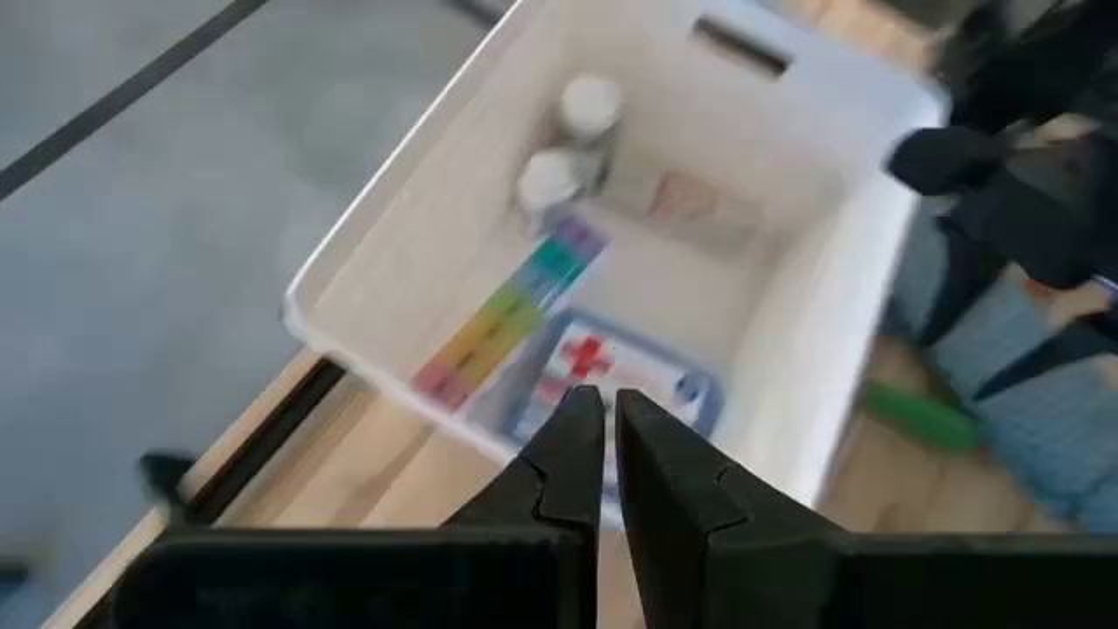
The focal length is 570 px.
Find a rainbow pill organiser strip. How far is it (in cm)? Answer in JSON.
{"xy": [510, 315], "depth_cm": 51.5}
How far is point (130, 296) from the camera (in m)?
1.324
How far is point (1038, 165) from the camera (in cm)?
24.1
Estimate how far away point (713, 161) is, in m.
0.533
